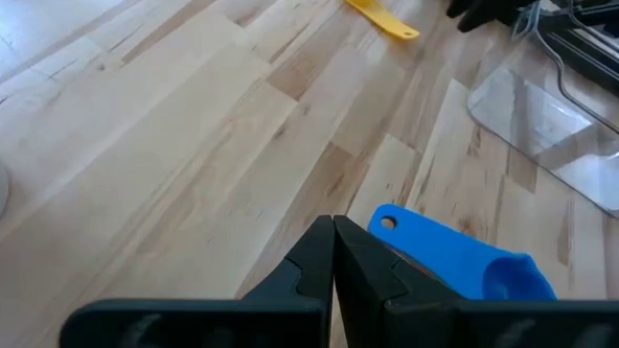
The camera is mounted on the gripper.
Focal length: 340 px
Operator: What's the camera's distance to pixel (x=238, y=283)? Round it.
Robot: 23 cm or so.
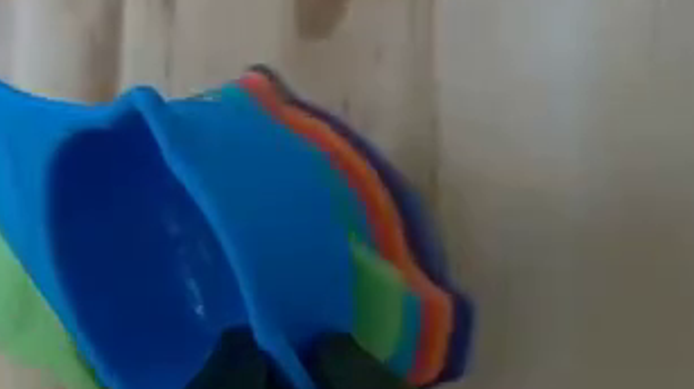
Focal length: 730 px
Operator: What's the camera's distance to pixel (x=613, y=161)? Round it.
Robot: 19 cm or so.
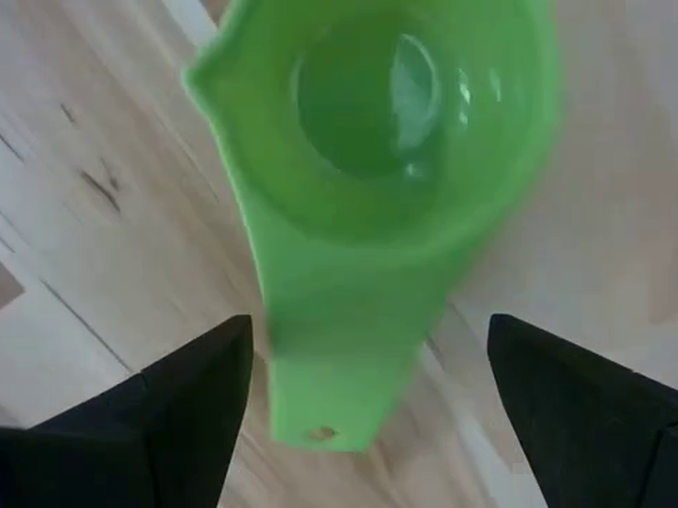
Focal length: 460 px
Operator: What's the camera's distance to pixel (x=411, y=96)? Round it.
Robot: 12 cm or so.
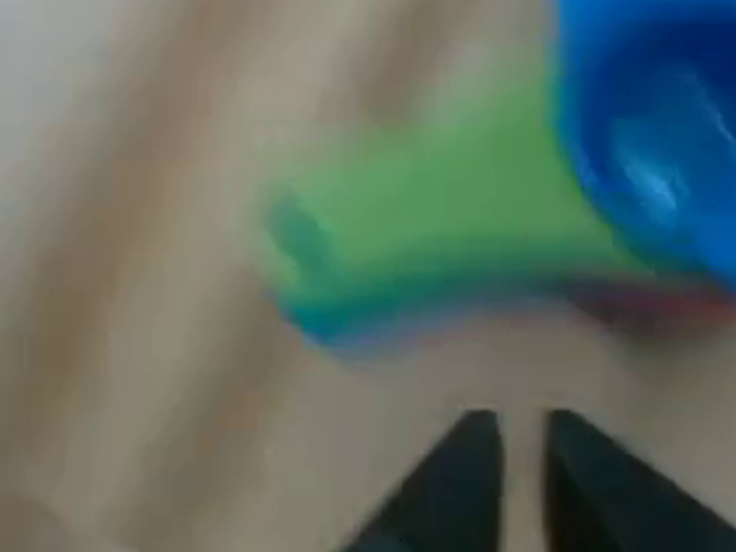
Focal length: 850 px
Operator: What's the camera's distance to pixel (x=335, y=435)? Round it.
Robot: 24 cm or so.
